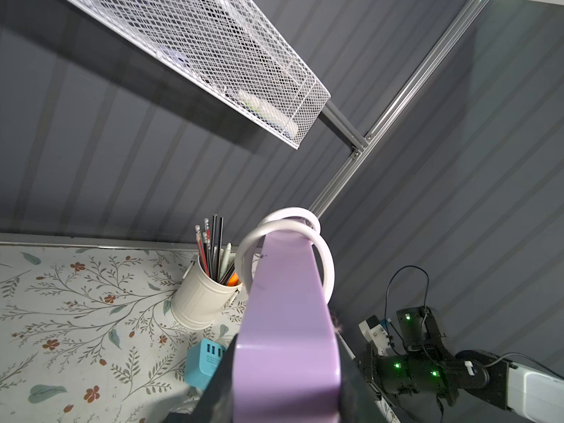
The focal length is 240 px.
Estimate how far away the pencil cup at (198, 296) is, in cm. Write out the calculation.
Real size ≈ 8.5 cm
Edges: (180, 286), (221, 310)
Apparent size = √((221 − 180)² + (310 − 286)²) = 48 px
Distance = focal length × real size / apparent size = 240 × 8.5 / 48 = 42.5 cm
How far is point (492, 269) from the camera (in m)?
0.558
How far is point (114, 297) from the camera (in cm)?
39.4
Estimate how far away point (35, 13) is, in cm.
27.1
